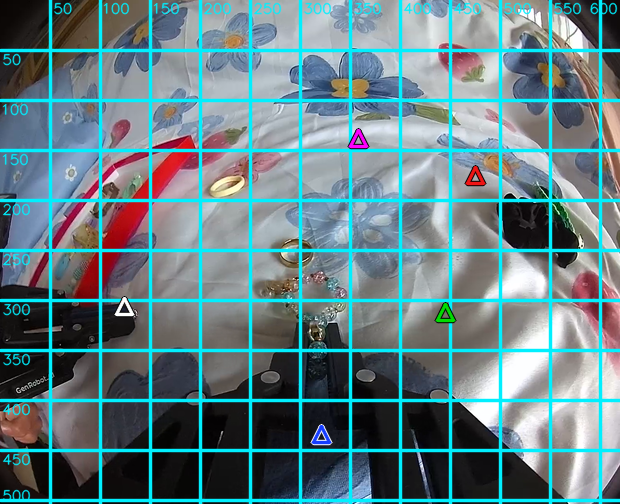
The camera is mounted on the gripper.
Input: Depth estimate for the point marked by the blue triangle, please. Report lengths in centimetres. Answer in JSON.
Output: {"value_cm": 8.0}
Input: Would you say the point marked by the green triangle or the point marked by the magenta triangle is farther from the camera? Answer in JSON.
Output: {"value": "point marked by the magenta triangle"}
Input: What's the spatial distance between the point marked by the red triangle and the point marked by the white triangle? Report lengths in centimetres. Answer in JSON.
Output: {"value_cm": 32.6}
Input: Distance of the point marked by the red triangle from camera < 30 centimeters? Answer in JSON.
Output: {"value": true}
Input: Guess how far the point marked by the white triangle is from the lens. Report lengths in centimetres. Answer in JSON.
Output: {"value_cm": 13.8}
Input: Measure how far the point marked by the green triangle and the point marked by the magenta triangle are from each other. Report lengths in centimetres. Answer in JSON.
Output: {"value_cm": 22.5}
